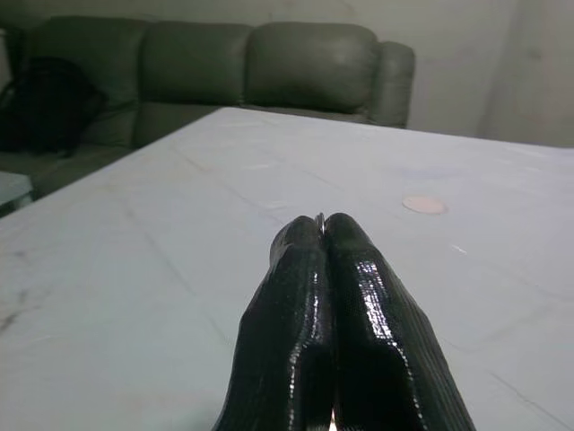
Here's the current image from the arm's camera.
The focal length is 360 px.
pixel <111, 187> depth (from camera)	39.9 cm
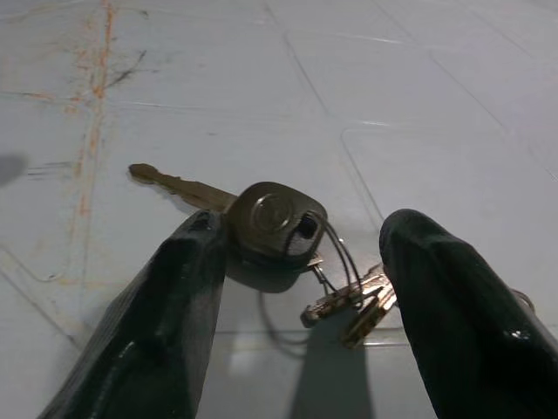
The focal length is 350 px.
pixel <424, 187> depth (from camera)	15.7 cm
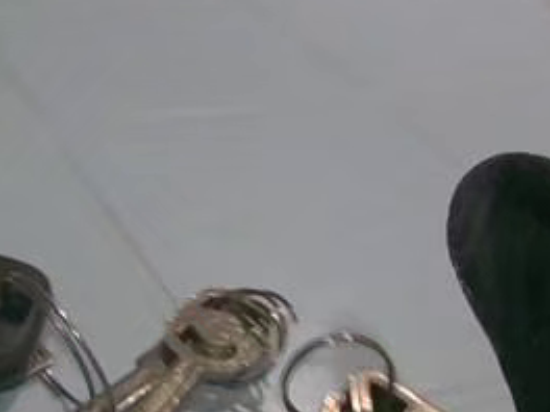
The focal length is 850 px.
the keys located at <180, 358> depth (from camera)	16.9 cm
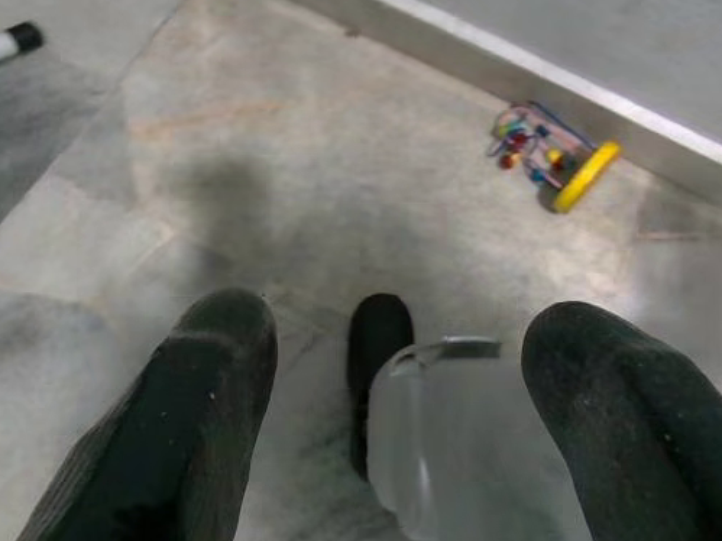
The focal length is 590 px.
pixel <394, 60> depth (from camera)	65.3 cm
